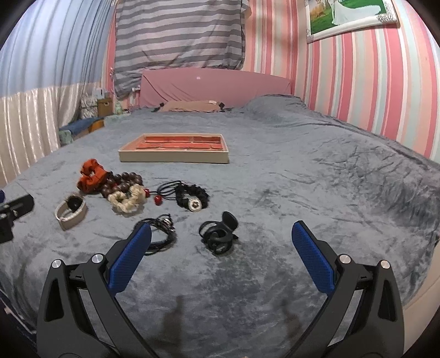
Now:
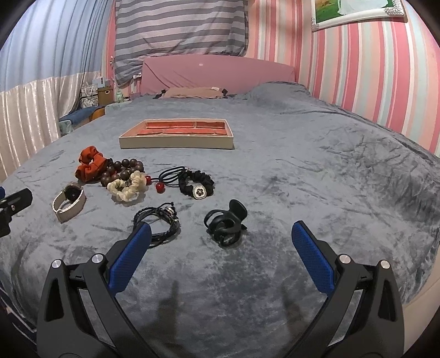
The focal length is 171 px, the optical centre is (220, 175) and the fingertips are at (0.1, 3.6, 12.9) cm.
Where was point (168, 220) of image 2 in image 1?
[165, 230]
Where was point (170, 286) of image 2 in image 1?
[166, 289]
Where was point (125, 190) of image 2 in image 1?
[125, 202]
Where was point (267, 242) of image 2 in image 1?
[258, 251]
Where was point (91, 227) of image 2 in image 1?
[93, 235]
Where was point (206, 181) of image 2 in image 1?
[202, 195]
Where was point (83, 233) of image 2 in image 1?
[85, 241]
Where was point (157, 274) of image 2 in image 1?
[155, 279]
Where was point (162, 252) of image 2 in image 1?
[160, 259]
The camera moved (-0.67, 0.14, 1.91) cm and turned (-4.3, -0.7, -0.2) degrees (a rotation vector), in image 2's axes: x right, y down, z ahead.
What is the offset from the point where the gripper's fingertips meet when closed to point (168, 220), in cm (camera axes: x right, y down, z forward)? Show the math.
In image 1: (165, 230)
Lens distortion: small
Corrected for the turn = (165, 230) rotated by (4.3, 0.7, 0.2) degrees = (168, 216)
Parallax in y = 216 − 220 = -4 px, too small to triangulate
Estimated depth ≈ 22.6 cm
Right of the camera ≈ -7.3 cm
Down from the camera ≈ 6.4 cm
From the fingertips = (right, down, depth) − fingertips = (-7.3, 6.4, 22.6) − (0.1, 3.6, 12.9) = (-7.4, 2.8, 9.7) cm
Would the fingertips close on that exact spot? no
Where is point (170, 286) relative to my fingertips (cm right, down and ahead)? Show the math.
In image 1: (166, 289)
Lens distortion: too large to triangulate
Estimated depth ≈ 14.1 cm
Right of the camera ≈ -5.1 cm
Down from the camera ≈ 11.3 cm
From the fingertips = (right, down, depth) − fingertips = (-5.1, 11.3, 14.1) − (0.1, 3.6, 12.9) = (-5.2, 7.7, 1.2) cm
Would the fingertips close on that exact spot? no
